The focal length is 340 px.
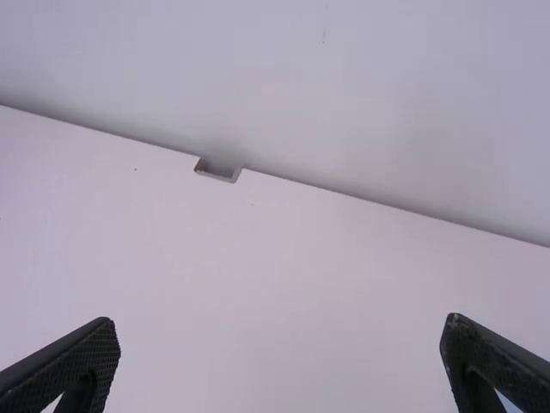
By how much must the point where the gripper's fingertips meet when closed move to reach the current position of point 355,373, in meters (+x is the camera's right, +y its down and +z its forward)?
(0.080, 0.132, 0.247)

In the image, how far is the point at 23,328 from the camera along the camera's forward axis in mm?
347

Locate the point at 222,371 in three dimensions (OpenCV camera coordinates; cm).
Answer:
(-5.4, 16.1, 33.6)

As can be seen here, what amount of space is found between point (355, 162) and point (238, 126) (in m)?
0.166

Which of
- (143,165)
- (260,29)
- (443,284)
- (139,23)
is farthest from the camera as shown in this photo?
(143,165)

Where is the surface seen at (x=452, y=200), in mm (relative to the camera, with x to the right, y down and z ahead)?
(239, -13, 455)

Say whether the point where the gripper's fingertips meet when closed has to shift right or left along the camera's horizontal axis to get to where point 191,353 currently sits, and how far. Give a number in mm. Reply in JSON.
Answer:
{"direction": "left", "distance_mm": 88}

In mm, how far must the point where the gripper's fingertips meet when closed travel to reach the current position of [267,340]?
281

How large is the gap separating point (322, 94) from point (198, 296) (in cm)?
26.9

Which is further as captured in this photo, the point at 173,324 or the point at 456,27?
the point at 173,324

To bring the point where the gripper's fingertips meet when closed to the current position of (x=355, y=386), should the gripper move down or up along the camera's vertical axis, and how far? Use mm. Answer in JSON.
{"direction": "down", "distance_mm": 141}

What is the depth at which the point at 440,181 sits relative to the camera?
1.425 feet

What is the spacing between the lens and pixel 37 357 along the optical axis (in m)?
0.069

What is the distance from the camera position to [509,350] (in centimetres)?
6.9

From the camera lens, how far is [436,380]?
342 millimetres

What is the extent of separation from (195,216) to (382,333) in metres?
0.266

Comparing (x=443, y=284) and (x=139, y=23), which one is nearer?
(x=139, y=23)

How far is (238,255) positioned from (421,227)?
0.248 metres

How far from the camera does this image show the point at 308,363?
345 mm

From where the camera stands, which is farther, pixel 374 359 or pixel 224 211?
pixel 224 211

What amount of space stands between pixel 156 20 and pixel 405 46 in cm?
26.6

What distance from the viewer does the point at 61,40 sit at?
16.98 inches

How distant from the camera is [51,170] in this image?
470 millimetres

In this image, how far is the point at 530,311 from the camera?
1.288 ft

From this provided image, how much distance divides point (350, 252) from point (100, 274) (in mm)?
298

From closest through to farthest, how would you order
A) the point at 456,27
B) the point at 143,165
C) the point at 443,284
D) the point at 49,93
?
the point at 456,27 < the point at 443,284 < the point at 143,165 < the point at 49,93

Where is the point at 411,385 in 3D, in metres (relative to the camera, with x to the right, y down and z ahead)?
(0.137, 0.177, 0.339)
